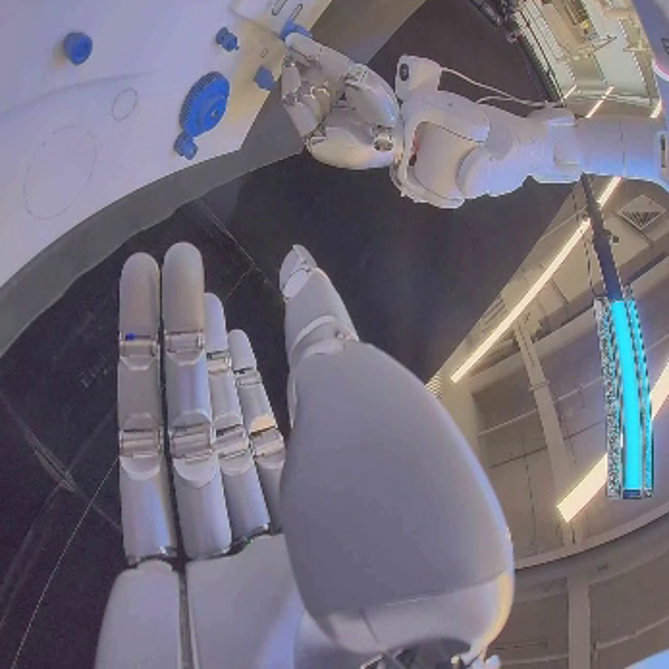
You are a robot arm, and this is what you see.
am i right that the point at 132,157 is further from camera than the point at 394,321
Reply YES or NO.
NO.
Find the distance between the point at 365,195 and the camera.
97.9 centimeters.
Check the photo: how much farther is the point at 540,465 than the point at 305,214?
112.6 centimeters.
